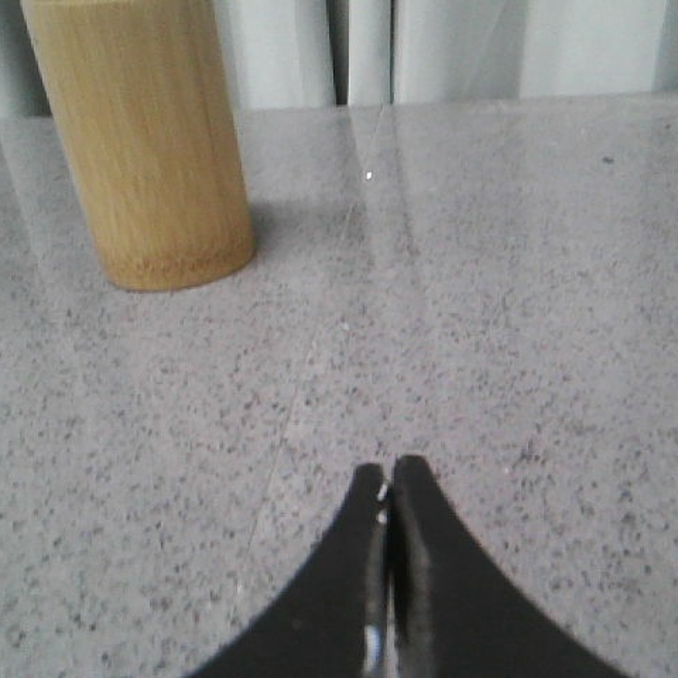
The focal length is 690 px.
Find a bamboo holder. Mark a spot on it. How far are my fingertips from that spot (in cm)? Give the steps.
Where the fingertips would meet: pixel (404, 513), depth ≈ 11.7 cm
Bamboo holder: pixel (141, 136), depth ≈ 29.5 cm
Forward = object depth - fingertip depth = 29.5 - 11.7 = 17.8 cm
Right of the fingertips ≈ -10.6 cm
Down from the fingertips ≈ -11.0 cm
Total distance = √(forward² + right² + down²) = √(17.8² + (-10.6)² + (-11.0)²) = 23.5 cm
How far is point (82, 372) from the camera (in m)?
0.280
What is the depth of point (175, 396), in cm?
26.2
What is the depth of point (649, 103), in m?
0.584
